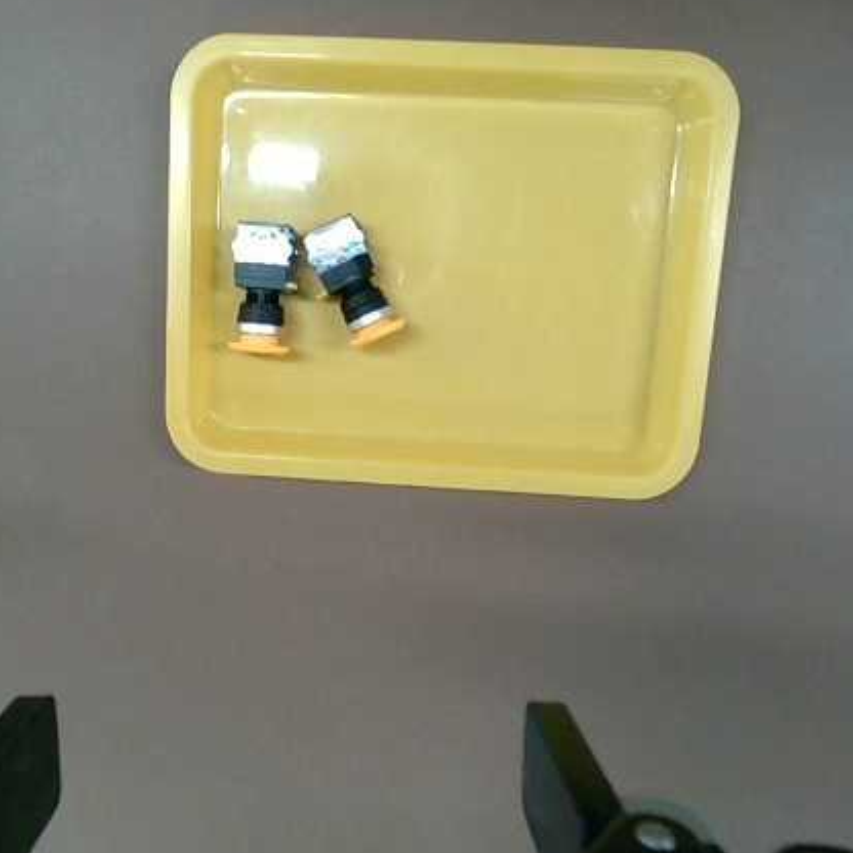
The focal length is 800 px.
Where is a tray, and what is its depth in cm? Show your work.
Position in the image: (511, 388)
Opposite edges: (166, 254), (721, 278)
Span in the image = √((721 − 166)² + (278 − 254)²) = 556 px
Physical span ≈ 34.1 cm
Depth = focal length × physical span / span in the image = 800 × 34.1 / 556 = 49.1 cm
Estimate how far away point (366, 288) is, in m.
0.49
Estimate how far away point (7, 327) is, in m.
0.53
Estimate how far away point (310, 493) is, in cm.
53.8
